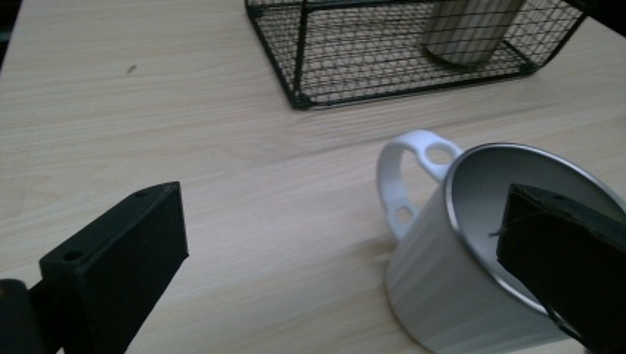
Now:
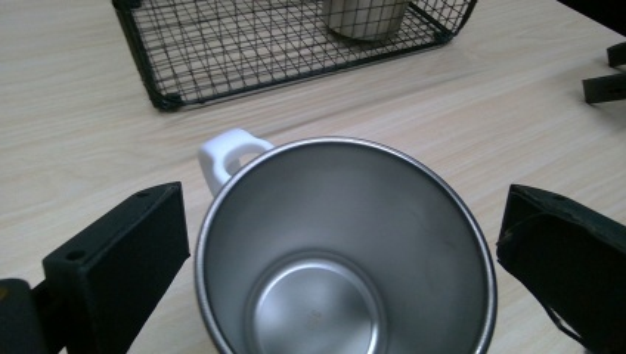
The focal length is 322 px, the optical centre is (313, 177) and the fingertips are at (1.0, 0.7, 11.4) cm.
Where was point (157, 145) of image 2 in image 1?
[296, 136]
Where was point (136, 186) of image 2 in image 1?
[283, 168]
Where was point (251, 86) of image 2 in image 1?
[369, 95]
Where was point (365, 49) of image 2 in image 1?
[461, 73]
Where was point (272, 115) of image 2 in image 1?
[387, 122]
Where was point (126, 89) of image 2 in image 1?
[262, 86]
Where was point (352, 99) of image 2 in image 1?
[452, 116]
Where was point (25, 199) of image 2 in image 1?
[198, 168]
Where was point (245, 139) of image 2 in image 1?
[437, 139]
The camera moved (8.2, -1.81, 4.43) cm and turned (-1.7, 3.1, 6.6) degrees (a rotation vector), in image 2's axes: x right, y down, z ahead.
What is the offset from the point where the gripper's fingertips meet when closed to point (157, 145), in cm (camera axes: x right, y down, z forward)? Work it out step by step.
In image 1: (296, 136)
Lens distortion: small
With the camera's turn undone = (296, 136) rotated by (1.7, -3.1, -6.6) degrees = (273, 129)
Parallax in x = 273 - 157 = 116 px
Pixels from centre = 273 - 313 = -40 px
Depth = (focal length * move right - pixels from centre * move ahead) / parallax = (322 * 8.2 - (-40) * 4.43) / 116 = (2640.4 - (-177.2)) / 116 = 2817.6 / 116 = 24.3 cm
Right of the camera = (x - centre x) * depth / focal length = (157 - 313) * 24.3 / 322 = -11.8 cm
Down from the camera = (y - centre y) * depth / focal length = (145 - 177) * 24.3 / 322 = -2.4 cm
Offset = (right, down, depth) - fingertips = (-11.8, -2.4, 24.3) - (1.0, 0.7, 11.4) = (-12.8, -3.1, 12.9) cm
If I closed now, would that point be between the fingertips? no
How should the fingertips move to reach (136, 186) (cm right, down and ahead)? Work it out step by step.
In image 1: (283, 168)
Lens distortion: small
With the camera's turn undone = (283, 168) rotated by (1.7, -3.1, -6.6) degrees = (264, 163)
Parallax in x = 264 - 136 = 128 px
Pixels from centre = 264 - 313 = -49 px
Depth = (focal length * move right - pixels from centre * move ahead) / parallax = (322 * 8.2 - (-49) * 4.43) / 128 = (2640.4 - (-217.07)) / 128 = 2857.47 / 128 = 22.3 cm
Right of the camera = (x - centre x) * depth / focal length = (136 - 313) * 22.3 / 322 = -12.3 cm
Down from the camera = (y - centre y) * depth / focal length = (186 - 177) * 22.3 / 322 = 0.6 cm
Offset = (right, down, depth) - fingertips = (-12.3, 0.6, 22.3) - (1.0, 0.7, 11.4) = (-13.3, -0.1, 10.9) cm
If I closed now, would that point be between the fingertips? no
